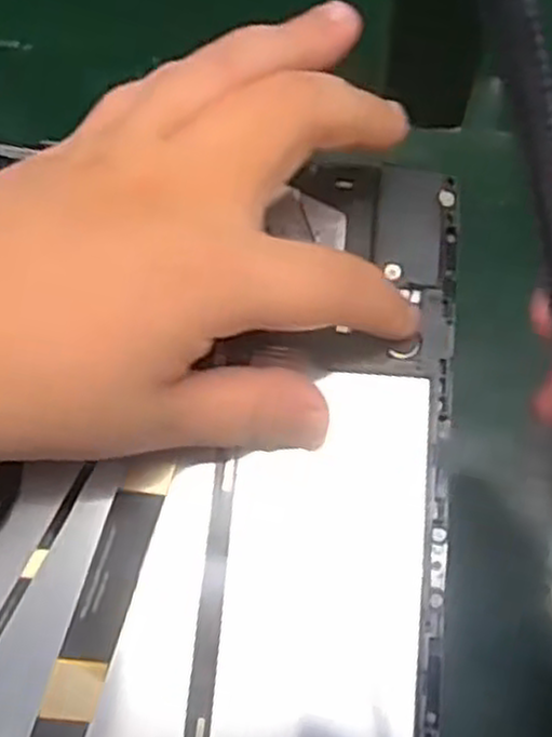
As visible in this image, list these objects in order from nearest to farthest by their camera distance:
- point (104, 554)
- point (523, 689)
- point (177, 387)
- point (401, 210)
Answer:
point (177, 387), point (104, 554), point (401, 210), point (523, 689)

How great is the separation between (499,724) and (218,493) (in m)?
0.220

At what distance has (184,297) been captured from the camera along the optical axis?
19.0 cm

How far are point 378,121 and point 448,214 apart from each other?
4.2 cm

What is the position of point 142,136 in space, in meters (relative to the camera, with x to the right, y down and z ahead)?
(-0.031, -0.054, 0.199)

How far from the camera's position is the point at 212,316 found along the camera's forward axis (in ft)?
0.634

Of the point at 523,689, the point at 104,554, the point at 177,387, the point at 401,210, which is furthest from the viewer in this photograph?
the point at 523,689

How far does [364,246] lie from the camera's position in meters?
0.247

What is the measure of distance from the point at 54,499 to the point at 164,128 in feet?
0.335

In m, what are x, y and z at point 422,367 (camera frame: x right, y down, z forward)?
(0.042, 0.000, 0.231)

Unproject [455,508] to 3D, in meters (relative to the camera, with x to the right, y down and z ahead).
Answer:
(0.087, 0.067, 0.388)

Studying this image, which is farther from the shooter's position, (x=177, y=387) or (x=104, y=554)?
(x=104, y=554)

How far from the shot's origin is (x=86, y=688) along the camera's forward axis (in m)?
0.208

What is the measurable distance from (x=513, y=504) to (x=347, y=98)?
9.43 inches

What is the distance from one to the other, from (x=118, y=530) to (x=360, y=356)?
8.3cm

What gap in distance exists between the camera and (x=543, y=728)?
1.156 ft

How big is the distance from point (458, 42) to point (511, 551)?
0.232 meters

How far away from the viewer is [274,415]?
21.4cm

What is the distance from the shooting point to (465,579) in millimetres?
384

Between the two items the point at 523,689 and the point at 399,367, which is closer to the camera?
the point at 399,367

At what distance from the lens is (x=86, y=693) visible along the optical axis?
208 mm

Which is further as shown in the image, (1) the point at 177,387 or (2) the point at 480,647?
(2) the point at 480,647

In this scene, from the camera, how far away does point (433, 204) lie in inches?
9.77
